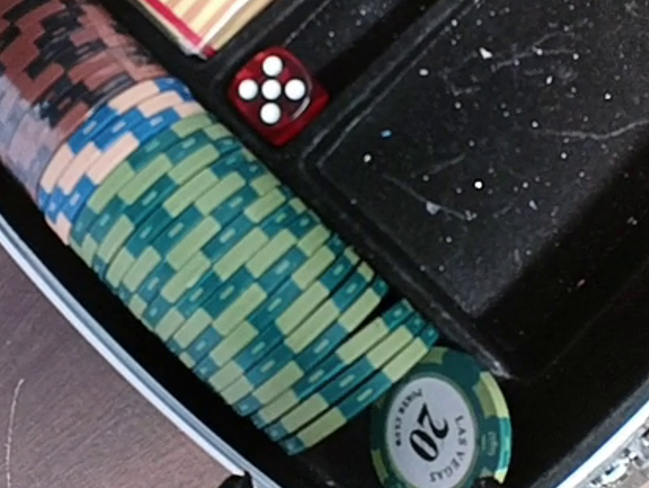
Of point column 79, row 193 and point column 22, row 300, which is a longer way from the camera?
Checking point column 79, row 193 against point column 22, row 300, the farther from the camera turns out to be point column 22, row 300.
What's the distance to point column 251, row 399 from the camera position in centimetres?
The distance between the camera and point column 251, row 399 comes out to 9.0 centimetres.
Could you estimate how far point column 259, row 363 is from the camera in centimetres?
Seen from the camera, point column 259, row 363 lies at a depth of 8.7 centimetres.
